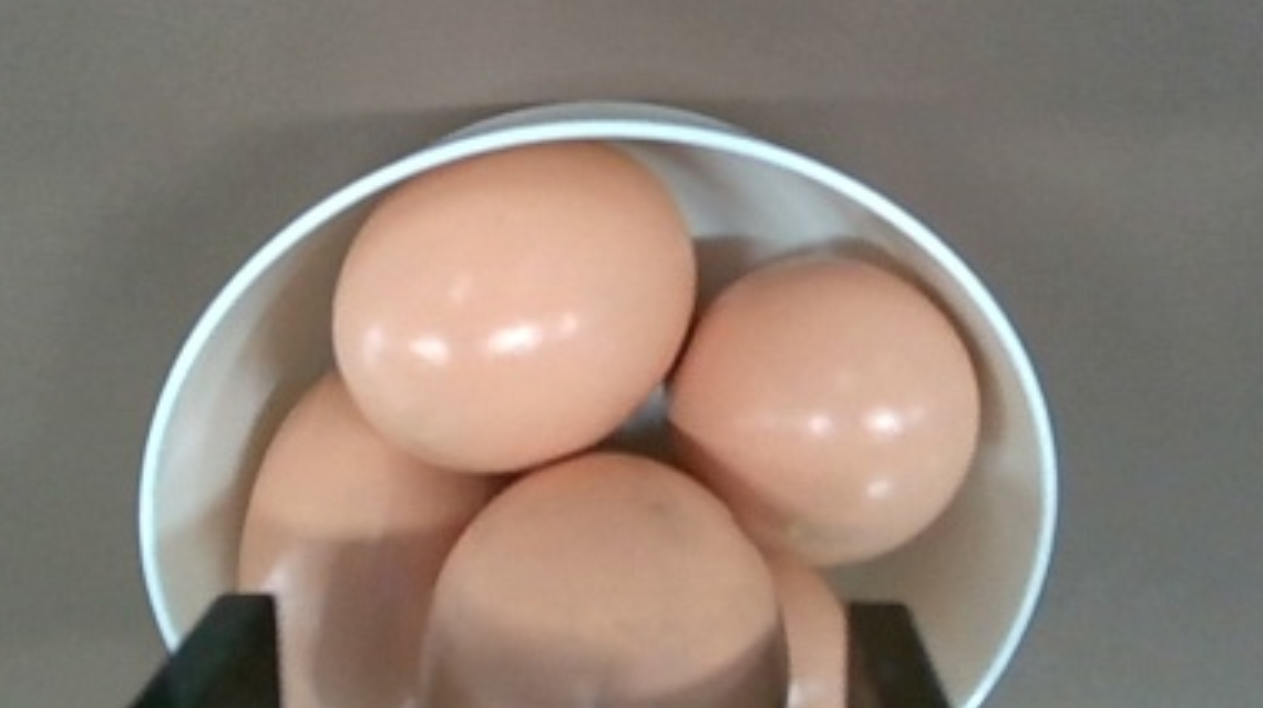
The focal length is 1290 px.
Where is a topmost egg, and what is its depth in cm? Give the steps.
Location: (599, 666)
Endpoints: (423, 681), (786, 681)
Size in pixels = 786 - 423 = 363 px
Real size ≈ 4.1 cm
Depth = focal length × real size / size in pixels = 1290 × 4.1 / 363 = 14.6 cm
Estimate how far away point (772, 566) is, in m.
0.173
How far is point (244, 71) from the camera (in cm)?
18.8
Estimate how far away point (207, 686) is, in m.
0.133
